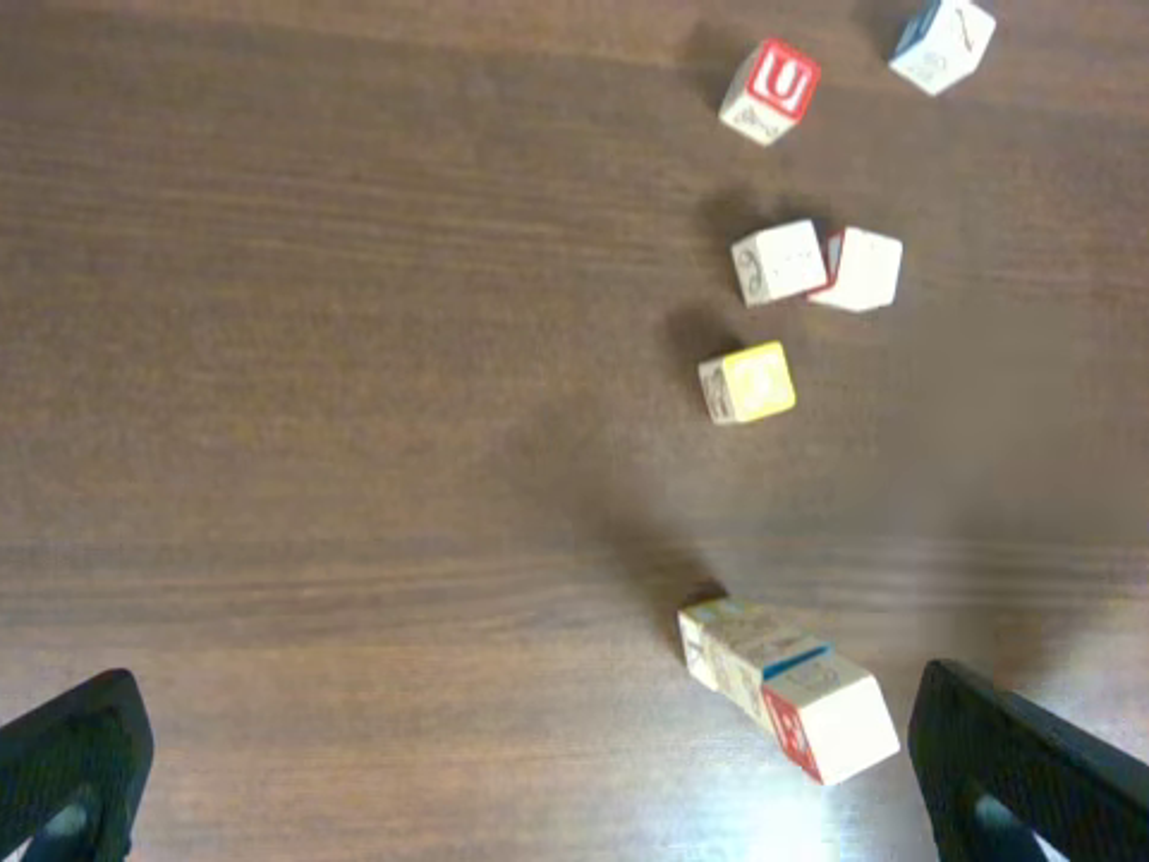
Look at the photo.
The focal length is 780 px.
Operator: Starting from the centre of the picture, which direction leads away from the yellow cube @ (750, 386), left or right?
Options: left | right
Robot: left
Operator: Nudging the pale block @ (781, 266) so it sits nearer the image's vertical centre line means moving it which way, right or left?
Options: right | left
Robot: left
